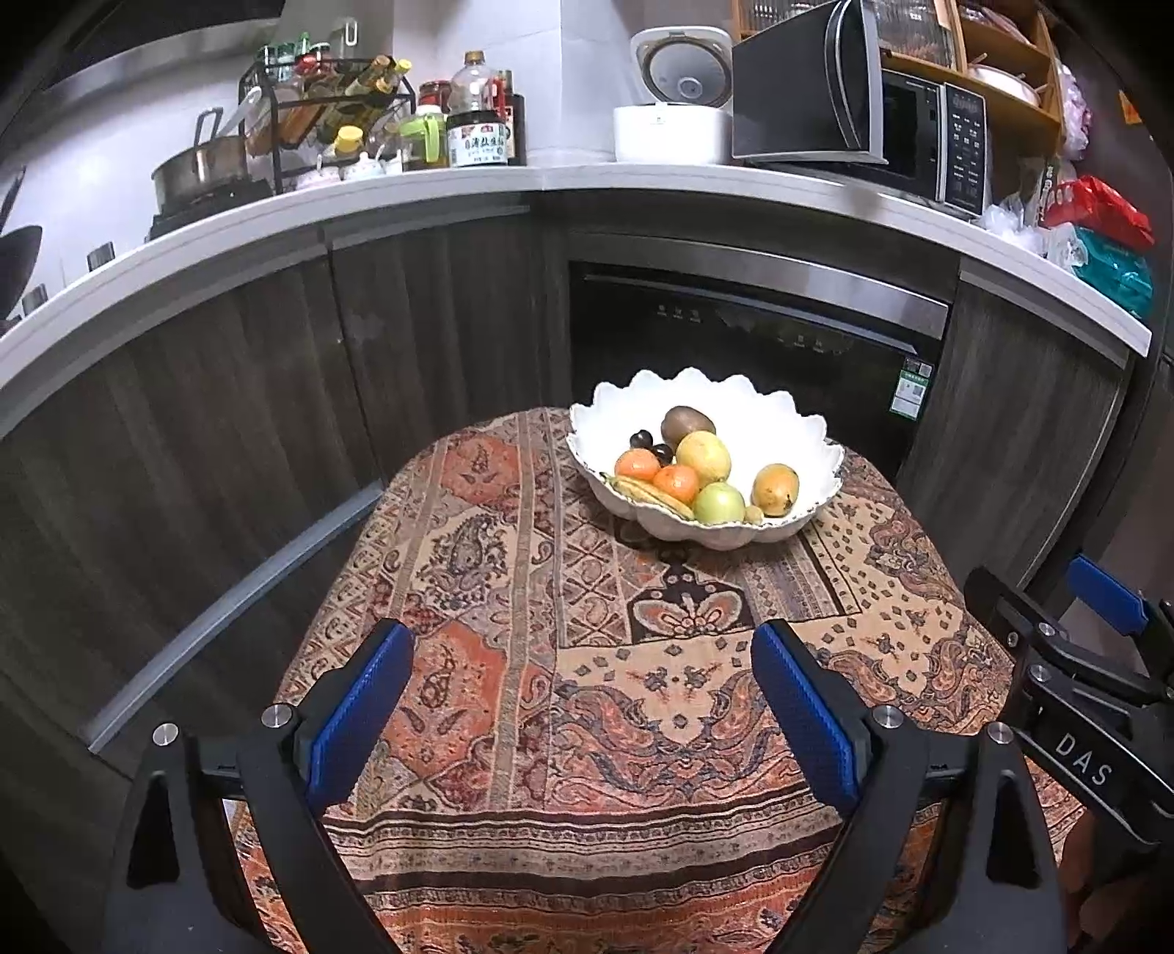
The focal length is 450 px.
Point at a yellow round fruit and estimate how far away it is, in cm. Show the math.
Location: (703, 459)
Edge pixels: (683, 437), (728, 477)
Span in the image = √((728 − 683)² + (477 − 437)²) = 60 px
Actual span ≈ 6.0 cm
Depth = focal length × actual span ÷ span in the image = 450 × 6.0 ÷ 60 = 45.0 cm
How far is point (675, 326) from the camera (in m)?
0.658
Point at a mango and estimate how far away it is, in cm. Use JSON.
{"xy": [776, 490], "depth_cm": 40.4}
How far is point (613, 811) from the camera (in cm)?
22.2
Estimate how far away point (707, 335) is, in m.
0.636
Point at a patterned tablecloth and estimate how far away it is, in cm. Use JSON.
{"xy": [514, 588], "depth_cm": 37.1}
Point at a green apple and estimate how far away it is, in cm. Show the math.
Location: (720, 505)
Edge pixels: (692, 506), (743, 500)
Span in the image = √((743 − 692)² + (506 − 500)²) = 51 px
Actual span ≈ 4.7 cm
Depth = focal length × actual span ÷ span in the image = 450 × 4.7 ÷ 51 = 41.5 cm
